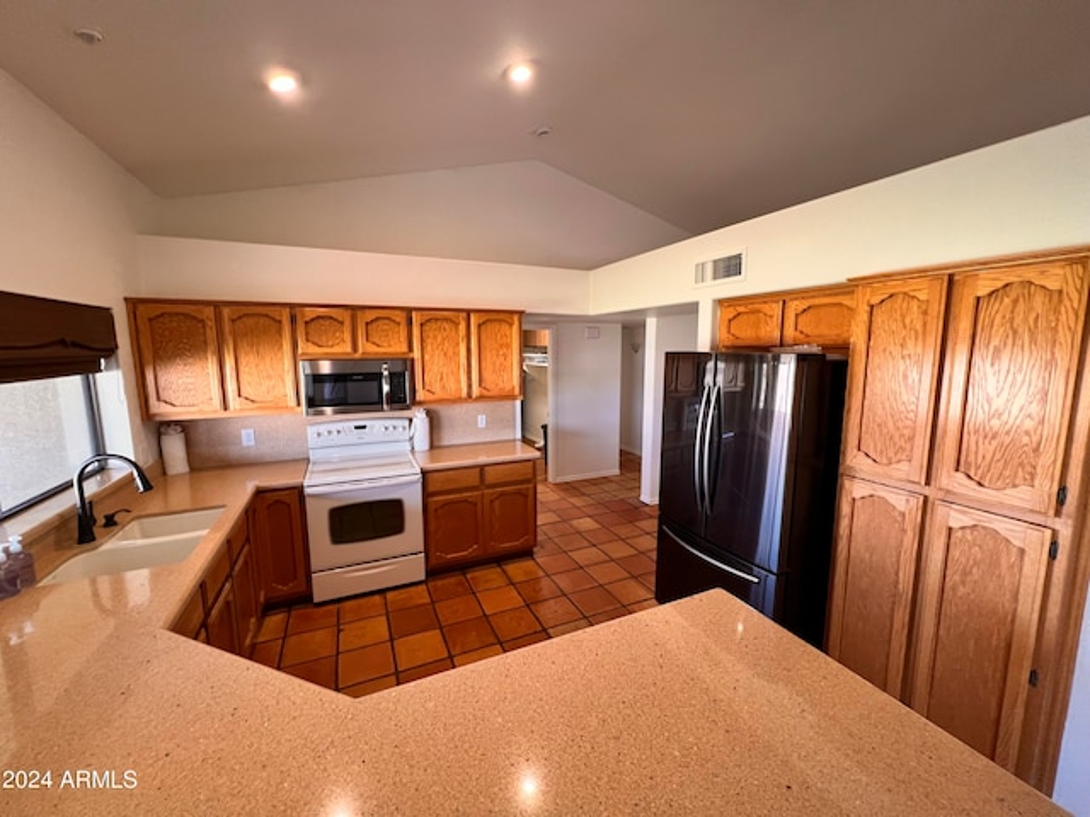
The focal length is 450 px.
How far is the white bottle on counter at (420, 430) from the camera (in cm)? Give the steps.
Edges: (420, 408), (422, 452)
Actual span ≈ 34.8 cm
Apparent span = sqrt((422 - 420)^2 + (452 - 408)^2) = 44 px
Distance from the camera = focal length * actual span / apparent span = 450 * 34.8 / 44 = 355.9 cm
